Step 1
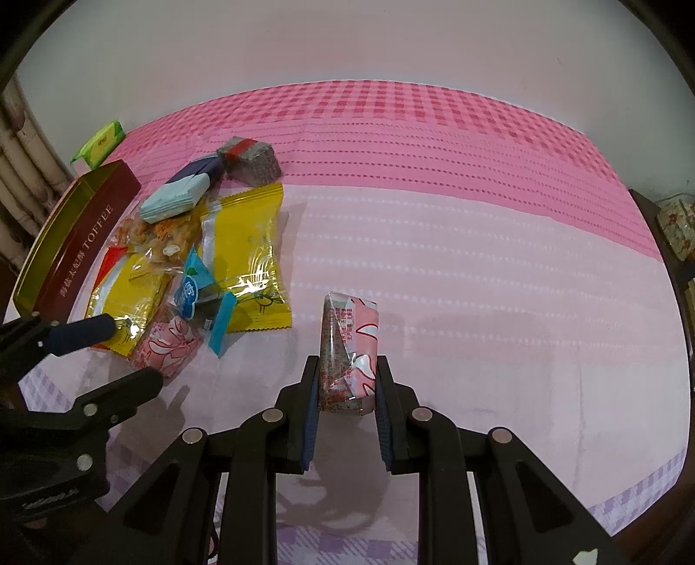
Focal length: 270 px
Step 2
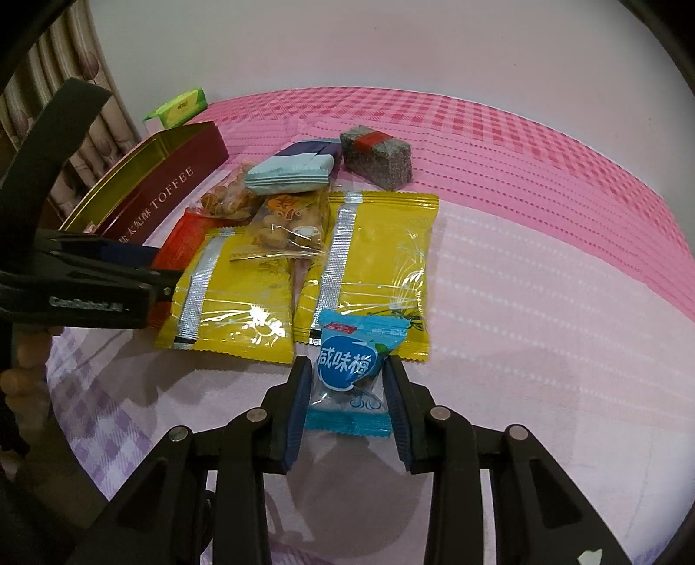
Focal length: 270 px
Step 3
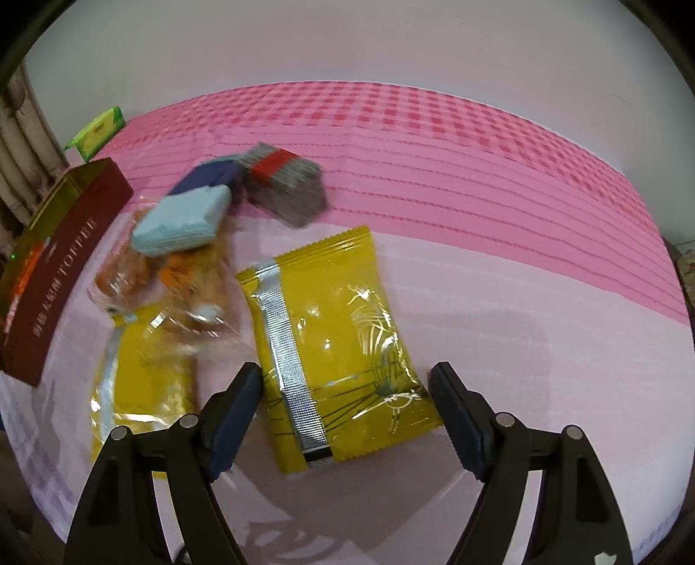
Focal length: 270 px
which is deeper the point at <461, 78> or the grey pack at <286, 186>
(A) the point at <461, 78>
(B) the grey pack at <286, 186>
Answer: (A) the point at <461, 78>
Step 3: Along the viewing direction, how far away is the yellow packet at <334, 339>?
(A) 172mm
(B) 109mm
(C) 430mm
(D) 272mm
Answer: (B) 109mm
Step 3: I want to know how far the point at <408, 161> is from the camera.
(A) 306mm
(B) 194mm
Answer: (B) 194mm
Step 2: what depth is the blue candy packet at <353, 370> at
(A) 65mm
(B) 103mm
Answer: (B) 103mm
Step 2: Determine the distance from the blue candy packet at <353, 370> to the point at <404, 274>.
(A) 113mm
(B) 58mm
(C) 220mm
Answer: (B) 58mm
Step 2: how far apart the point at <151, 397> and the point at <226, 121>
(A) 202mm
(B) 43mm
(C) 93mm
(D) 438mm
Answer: (D) 438mm
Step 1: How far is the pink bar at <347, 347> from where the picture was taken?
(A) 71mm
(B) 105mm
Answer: (B) 105mm
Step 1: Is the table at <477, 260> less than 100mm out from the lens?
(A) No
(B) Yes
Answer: (A) No
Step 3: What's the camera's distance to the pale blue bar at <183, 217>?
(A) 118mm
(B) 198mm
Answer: (A) 118mm
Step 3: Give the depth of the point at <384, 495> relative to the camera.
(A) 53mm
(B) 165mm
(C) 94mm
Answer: (C) 94mm
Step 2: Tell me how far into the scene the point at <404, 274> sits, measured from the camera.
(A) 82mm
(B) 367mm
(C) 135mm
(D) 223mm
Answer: (C) 135mm
